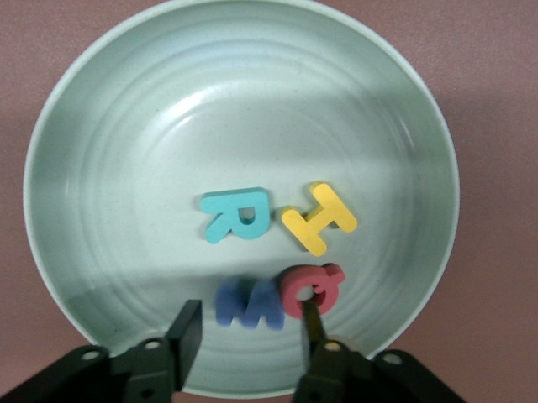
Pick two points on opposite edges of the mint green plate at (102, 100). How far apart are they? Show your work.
Physical size ≈ 19.4 cm
Opposite edges: (23, 199), (458, 199)
Size in the image = 458 - 23 = 435 px
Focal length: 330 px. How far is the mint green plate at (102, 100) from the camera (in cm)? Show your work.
Depth = focal length * physical size / size in the image = 330 * 19.4 / 435 = 14.7 cm
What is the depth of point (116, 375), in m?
0.106
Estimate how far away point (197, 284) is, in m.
0.184
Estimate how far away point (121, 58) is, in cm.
13.3
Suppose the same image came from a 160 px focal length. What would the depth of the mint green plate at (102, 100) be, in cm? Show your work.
Depth = focal length * physical size / size in the image = 160 * 19.4 / 435 = 7.1 cm
